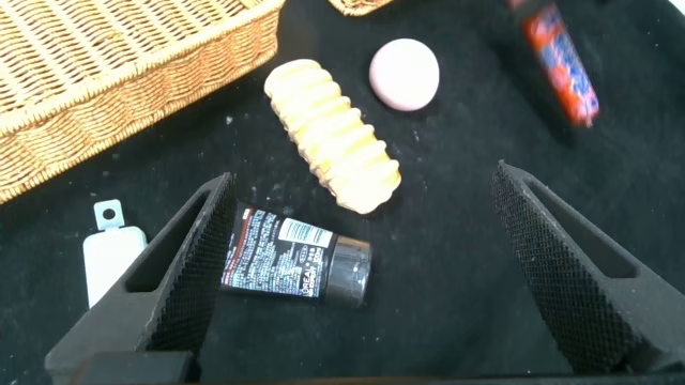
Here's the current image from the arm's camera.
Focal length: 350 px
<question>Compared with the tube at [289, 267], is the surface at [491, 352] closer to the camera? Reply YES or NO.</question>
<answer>NO</answer>
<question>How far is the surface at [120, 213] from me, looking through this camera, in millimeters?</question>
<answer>~237 millimeters</answer>
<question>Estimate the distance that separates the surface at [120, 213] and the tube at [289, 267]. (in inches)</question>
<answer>~4.8 inches</answer>
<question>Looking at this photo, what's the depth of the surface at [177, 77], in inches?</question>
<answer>~10.1 inches</answer>
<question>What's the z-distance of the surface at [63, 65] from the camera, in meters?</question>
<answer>~0.267 meters</answer>
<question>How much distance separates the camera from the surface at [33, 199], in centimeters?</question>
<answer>~23.9 centimeters</answer>
